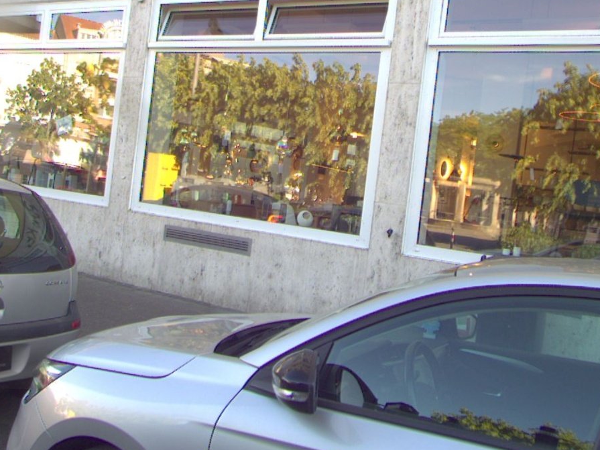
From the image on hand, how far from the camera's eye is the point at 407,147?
6.43 m

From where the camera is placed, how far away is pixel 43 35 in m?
9.08

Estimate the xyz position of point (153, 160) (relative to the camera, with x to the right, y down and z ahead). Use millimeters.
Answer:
(-1876, -795, 8385)

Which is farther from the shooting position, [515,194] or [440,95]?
[515,194]

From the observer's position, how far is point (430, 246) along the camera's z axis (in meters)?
6.50

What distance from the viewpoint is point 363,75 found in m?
13.0

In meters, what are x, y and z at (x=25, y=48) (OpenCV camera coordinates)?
(-3.91, -2.42, 9.24)

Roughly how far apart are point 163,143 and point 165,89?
658 mm

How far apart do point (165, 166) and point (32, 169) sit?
12.4ft

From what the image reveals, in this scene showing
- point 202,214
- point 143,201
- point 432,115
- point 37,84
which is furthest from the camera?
point 37,84

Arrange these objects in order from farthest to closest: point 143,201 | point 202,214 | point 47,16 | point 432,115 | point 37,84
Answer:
1. point 37,84
2. point 47,16
3. point 143,201
4. point 202,214
5. point 432,115

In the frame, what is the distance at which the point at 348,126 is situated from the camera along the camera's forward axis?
42.9 feet

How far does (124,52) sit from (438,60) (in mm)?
4152

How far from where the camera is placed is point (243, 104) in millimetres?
20531

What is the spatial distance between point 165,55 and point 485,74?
5908 mm

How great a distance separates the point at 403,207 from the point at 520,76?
5.94m

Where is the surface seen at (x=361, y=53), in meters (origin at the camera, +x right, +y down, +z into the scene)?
(0.62, -1.69, 6.73)

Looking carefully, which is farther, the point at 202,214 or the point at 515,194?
the point at 515,194

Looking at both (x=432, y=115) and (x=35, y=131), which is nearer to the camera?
(x=432, y=115)

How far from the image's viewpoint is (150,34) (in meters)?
8.11

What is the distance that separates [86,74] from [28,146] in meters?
5.62

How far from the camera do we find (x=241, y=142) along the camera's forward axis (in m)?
29.6

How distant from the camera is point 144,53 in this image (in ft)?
26.7
